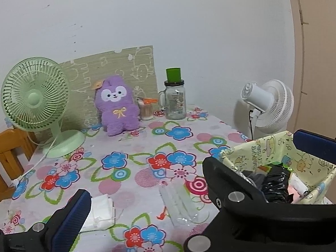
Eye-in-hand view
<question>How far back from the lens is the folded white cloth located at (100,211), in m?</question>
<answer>0.279 m</answer>
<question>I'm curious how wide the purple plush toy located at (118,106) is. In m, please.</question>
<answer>0.132 m</answer>
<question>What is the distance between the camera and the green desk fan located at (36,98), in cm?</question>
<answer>37.1 cm</answer>
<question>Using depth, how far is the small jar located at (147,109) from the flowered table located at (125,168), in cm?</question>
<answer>29.8 cm</answer>
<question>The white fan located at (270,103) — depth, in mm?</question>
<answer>704 mm</answer>
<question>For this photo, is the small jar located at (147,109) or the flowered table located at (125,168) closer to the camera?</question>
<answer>The flowered table</answer>
